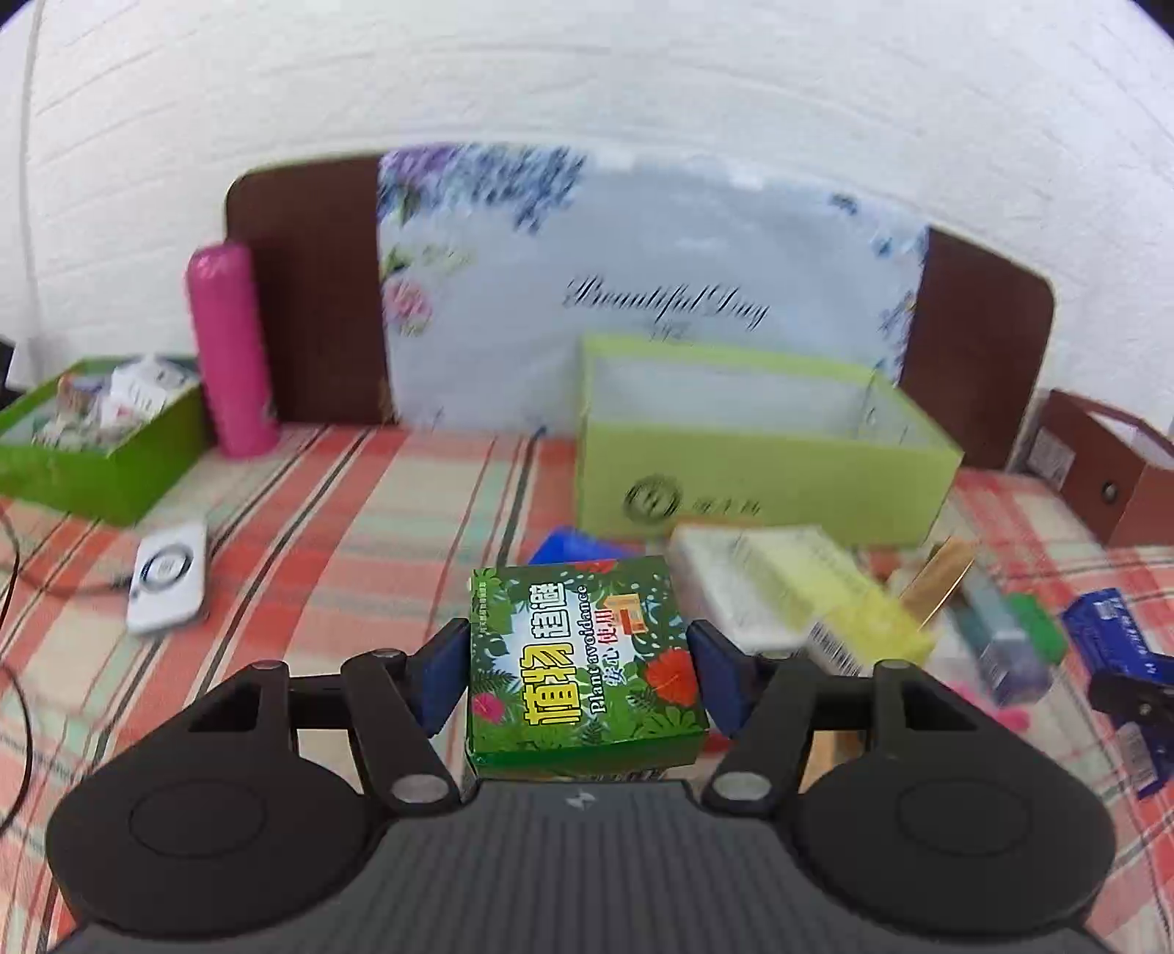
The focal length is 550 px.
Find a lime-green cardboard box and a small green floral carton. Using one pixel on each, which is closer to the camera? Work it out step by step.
Lime-green cardboard box: at (687, 432), depth ≈ 31.9 cm
Small green floral carton: at (580, 664), depth ≈ 13.0 cm
Depths: 13.0 < 31.9
Closer to the camera: small green floral carton
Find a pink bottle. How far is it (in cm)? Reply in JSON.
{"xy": [221, 296], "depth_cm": 35.8}
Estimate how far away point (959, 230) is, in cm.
39.7
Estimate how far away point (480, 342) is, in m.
0.452
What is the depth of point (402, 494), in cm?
39.7
